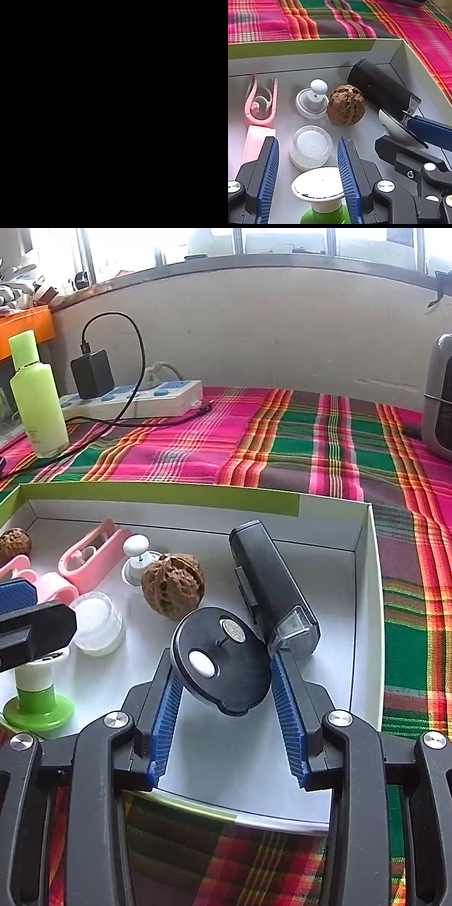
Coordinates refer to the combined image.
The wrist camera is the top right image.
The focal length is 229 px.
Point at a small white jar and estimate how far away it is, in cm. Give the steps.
Pixel: (310, 146)
Opposite edges: (291, 143), (330, 153)
Size in the image = sqrt((330 - 291)^2 + (153 - 143)^2) = 40 px
Actual size: about 2.6 cm
Distance = focal length * actual size / size in the image = 229 * 2.6 / 40 = 14.9 cm
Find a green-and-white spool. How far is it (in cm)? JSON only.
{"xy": [320, 188], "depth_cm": 10.0}
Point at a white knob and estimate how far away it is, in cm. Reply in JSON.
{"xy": [313, 100], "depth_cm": 16.5}
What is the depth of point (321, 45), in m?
0.194
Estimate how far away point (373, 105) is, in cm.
19.7
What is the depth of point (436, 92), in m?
0.184
